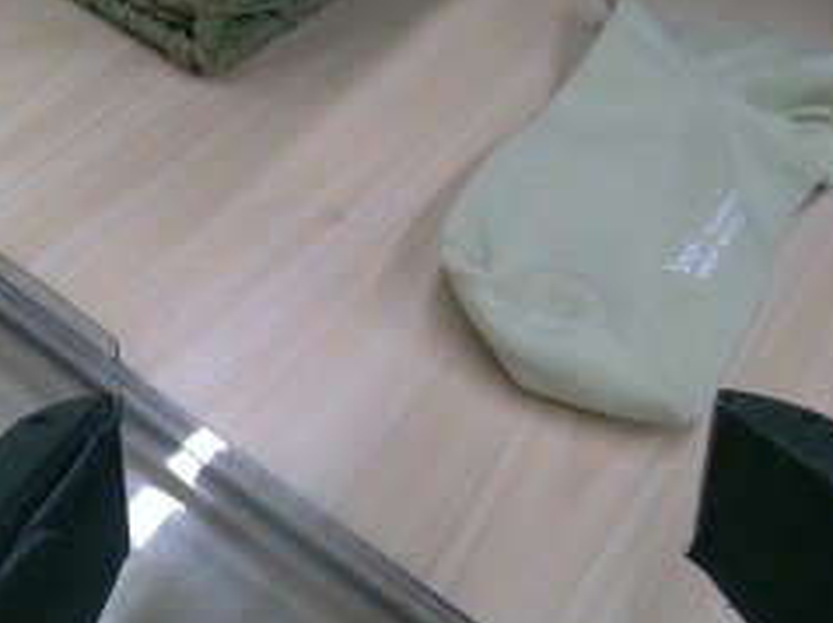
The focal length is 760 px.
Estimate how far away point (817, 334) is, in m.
0.194
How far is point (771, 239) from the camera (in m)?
0.209
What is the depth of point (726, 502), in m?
0.093
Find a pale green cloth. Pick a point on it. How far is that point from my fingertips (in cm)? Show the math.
Where the fingertips would meet: at (405, 435), depth ≈ 11.4 cm
Pale green cloth: at (624, 208), depth ≈ 20.1 cm
Forward = object depth - fingertip depth = 20.1 - 11.4 = 8.7 cm
Right of the fingertips ≈ 6.6 cm
Down from the fingertips ≈ -5.4 cm
Straight-line distance = sqrt(forward^2 + right^2 + down^2) = sqrt(8.7^2 + 6.6^2 + (-5.4)^2) = 12.2 cm
